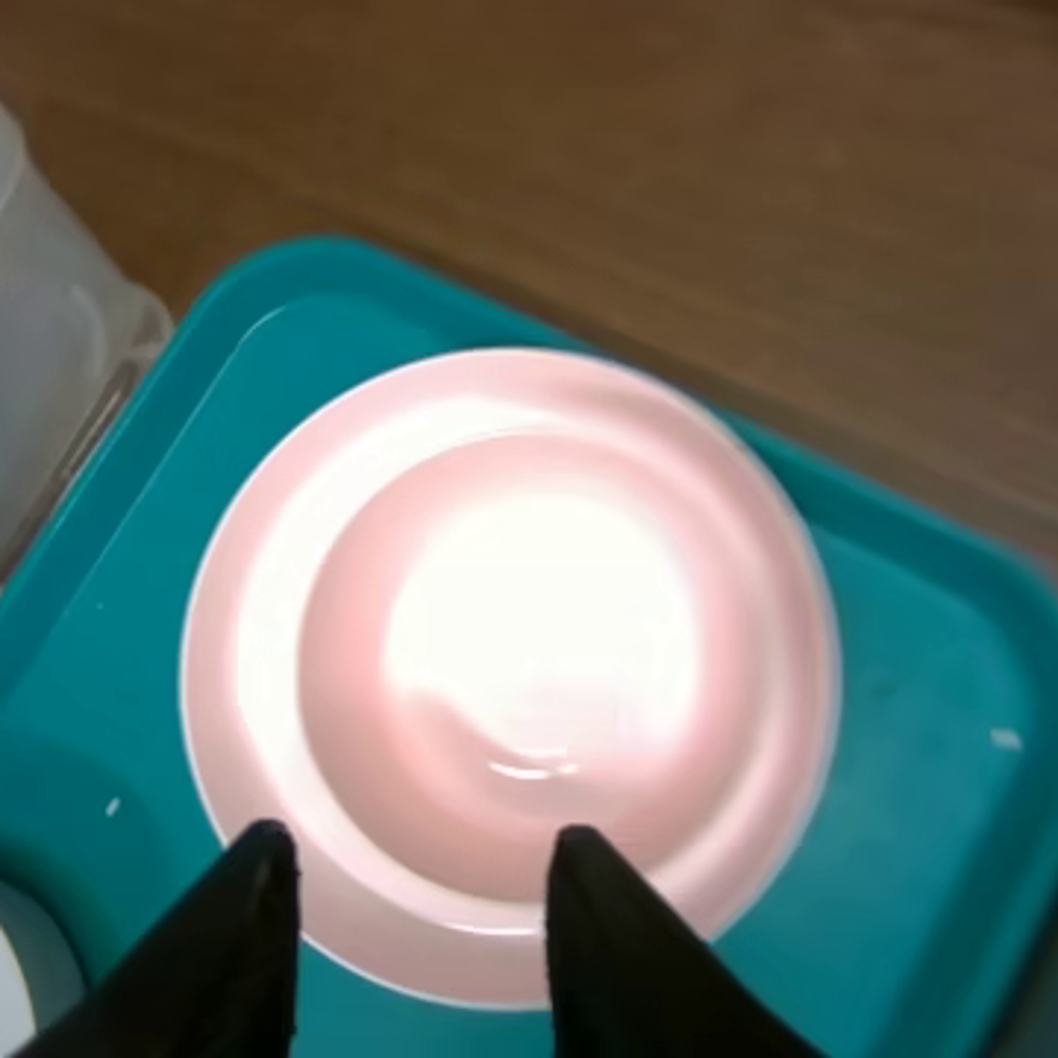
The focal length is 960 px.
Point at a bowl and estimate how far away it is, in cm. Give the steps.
Pixel: (515, 636)
Edge pixels: (201, 794), (812, 549)
Apparent span = √((812 − 201)² + (794 − 549)²) = 658 px
Real span ≈ 19.0 cm
Depth = focal length × real span ÷ apparent span = 960 × 19.0 ÷ 658 = 27.7 cm
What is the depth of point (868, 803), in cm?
26.0
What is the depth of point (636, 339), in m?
0.313
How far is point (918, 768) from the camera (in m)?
0.260
